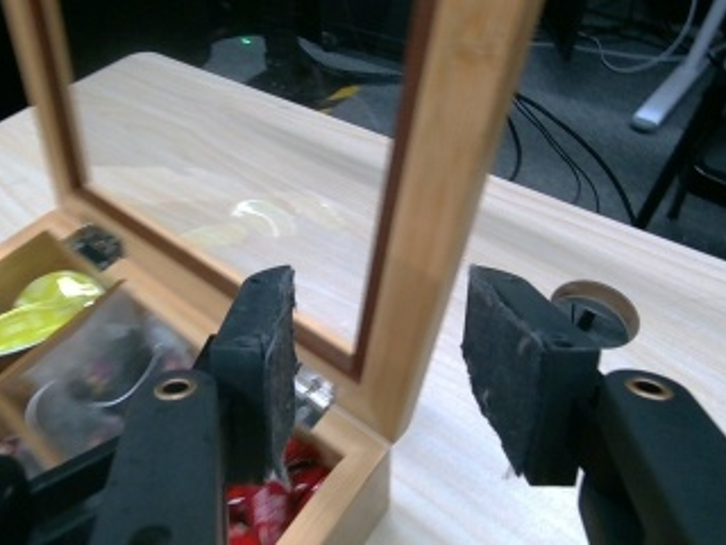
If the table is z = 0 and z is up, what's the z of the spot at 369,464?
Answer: 75 mm.
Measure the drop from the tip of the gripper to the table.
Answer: 161 mm.
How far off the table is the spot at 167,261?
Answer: 89 mm.
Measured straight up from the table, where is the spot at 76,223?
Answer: 75 mm.
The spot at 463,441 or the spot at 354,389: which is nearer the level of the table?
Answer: The spot at 463,441.
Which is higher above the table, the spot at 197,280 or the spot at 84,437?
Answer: The spot at 197,280.
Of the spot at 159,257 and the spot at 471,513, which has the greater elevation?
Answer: The spot at 159,257.
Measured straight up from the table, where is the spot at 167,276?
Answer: 82 mm.
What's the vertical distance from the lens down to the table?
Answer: 251 mm.
